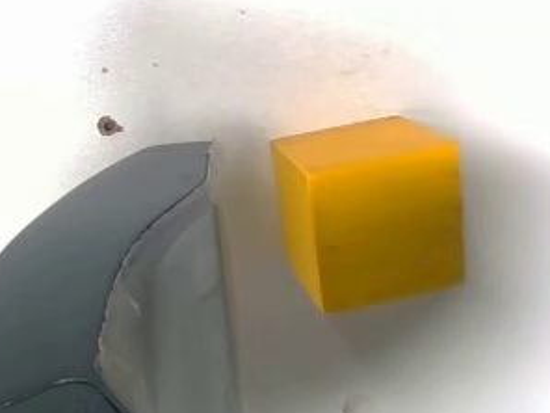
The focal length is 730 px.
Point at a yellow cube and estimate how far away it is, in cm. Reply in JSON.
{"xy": [370, 211], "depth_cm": 18.8}
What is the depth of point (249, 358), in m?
0.236
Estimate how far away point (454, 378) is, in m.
0.250
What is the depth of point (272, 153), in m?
0.214
